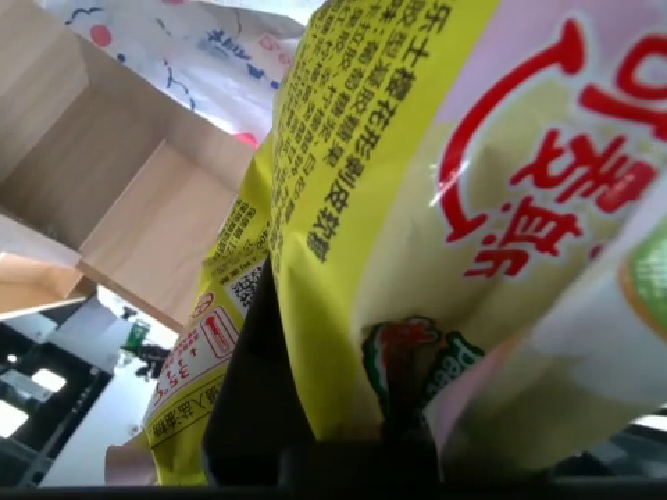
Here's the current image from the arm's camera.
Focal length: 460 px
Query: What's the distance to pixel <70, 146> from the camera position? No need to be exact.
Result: Pixel <70, 146> sits 664 mm from the camera.
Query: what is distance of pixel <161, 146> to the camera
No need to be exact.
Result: From the lens, pixel <161, 146> is about 724 mm away.
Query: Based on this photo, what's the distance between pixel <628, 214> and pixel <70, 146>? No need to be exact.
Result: The distance from pixel <628, 214> to pixel <70, 146> is 766 mm.
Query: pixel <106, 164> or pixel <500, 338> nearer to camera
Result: In the comparison between pixel <106, 164> and pixel <500, 338>, the closer to the camera is pixel <500, 338>.
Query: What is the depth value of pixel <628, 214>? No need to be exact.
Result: The scene depth at pixel <628, 214> is 51 mm.
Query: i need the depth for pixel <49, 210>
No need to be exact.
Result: From the look of it, pixel <49, 210> is 650 mm from the camera.
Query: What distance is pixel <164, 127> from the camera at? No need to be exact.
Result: In camera coordinates, pixel <164, 127> has a depth of 680 mm.
